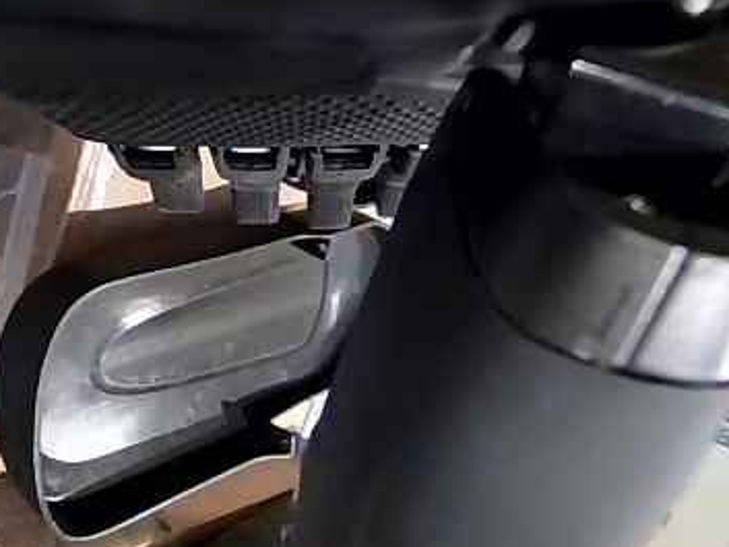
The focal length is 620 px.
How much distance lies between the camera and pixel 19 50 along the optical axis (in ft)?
0.193

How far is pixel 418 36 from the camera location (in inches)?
2.43

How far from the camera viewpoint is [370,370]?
0.088 m

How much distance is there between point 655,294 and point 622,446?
21 mm

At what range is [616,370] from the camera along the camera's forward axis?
72 millimetres

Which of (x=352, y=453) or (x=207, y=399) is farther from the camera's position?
(x=207, y=399)

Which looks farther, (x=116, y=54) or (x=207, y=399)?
(x=207, y=399)

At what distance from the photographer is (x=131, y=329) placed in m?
0.319

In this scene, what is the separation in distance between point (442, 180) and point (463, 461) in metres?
0.035

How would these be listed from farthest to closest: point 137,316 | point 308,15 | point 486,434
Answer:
point 137,316 → point 486,434 → point 308,15

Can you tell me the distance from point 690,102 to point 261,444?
37.8 centimetres

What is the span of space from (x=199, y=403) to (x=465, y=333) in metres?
0.331

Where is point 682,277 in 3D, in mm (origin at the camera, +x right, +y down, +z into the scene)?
(31, 0, 65)

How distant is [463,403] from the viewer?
0.258 ft

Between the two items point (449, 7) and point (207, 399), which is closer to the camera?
point (449, 7)

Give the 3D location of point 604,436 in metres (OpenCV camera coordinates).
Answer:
(0.027, 0.019, 0.076)

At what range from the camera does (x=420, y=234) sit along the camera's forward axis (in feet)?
0.266

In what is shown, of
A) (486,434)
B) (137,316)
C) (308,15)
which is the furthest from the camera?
(137,316)

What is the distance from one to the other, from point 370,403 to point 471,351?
0.061 feet

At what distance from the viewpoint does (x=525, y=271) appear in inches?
2.81

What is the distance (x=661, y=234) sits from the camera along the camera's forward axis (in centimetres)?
6.4

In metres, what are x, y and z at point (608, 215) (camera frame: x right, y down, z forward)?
(0.024, -0.006, 0.065)
